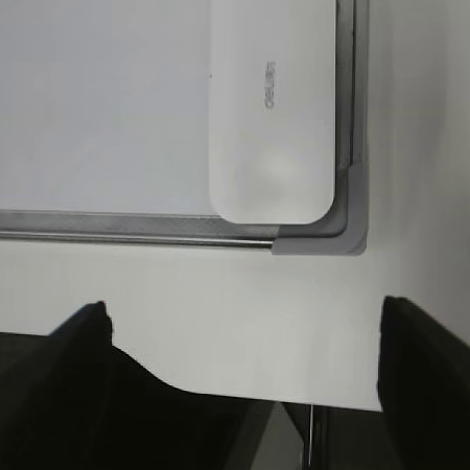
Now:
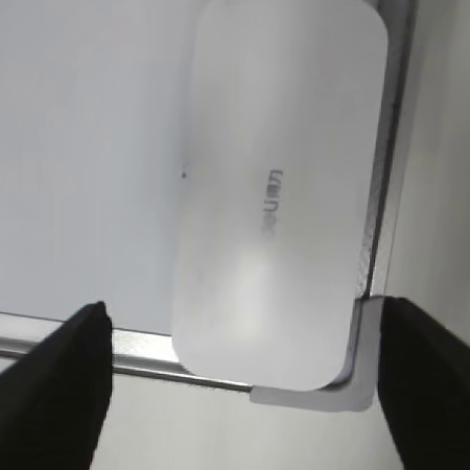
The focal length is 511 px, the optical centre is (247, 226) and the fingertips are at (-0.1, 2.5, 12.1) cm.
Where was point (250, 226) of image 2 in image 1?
[255, 101]
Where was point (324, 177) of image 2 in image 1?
[305, 61]
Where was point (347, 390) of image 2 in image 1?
[343, 238]
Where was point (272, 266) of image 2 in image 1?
[274, 130]
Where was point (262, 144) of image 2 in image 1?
[259, 44]
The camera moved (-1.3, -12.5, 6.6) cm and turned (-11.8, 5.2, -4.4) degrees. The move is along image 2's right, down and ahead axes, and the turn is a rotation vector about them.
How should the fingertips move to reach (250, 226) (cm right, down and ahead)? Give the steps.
Match in image 1: (255, 101)
Lens distortion: small
Corrected for the turn = (255, 101) rotated by (11.8, -5.2, 4.4) degrees = (222, -19)
Disparity in y = -19 − 226 = -245 px
Pixels from centre = -19 − 226 = -245 px
Depth = (focal length × move down − pixels from centre × move ahead) / disparity = (511 × (-12.5) − (-245) × 6.6) / (-245) = (-6387.5 − (-1617)) / (-245) = -4770.5 / (-245) = 19.5 cm
Right of the camera = (x − centre x) × depth / focal length = (250 − 247) × 19.5 / 511 = 0.1 cm
Down from the camera = (y − centre y) × depth / focal length = (226 − 226) × 19.5 / 511 = 0.0 cm
Offset = (right, down, depth) − fingertips = (0.1, 0.0, 19.5) − (-0.1, 2.5, 12.1) = (0.2, -2.5, 7.4) cm
Would the fingertips close on that exact spot? no
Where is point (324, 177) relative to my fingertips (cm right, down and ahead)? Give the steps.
Match in image 1: (305, 61)
Lens distortion: small
Corrected for the turn = (305, 61) rotated by (11.8, -5.2, 4.4) degrees = (279, -60)
Disparity in y = -60 − 177 = -237 px
Pixels from centre = -60 − 226 = -286 px
Depth = (focal length × move down − pixels from centre × move ahead) / disparity = (511 × (-12.5) − (-286) × 6.6) / (-237) = (-6387.5 − (-1887.6)) / (-237) = -4499.9 / (-237) = 19.0 cm
Right of the camera = (x − centre x) × depth / focal length = (324 − 247) × 19.0 / 511 = 2.9 cm
Down from the camera = (y − centre y) × depth / focal length = (177 − 226) × 19.0 / 511 = -1.8 cm
Offset = (right, down, depth) − fingertips = (2.9, -1.8, 19.0) − (-0.1, 2.5, 12.1) = (3.0, -4.3, 6.9) cm
Would the fingertips close on that exact spot? no
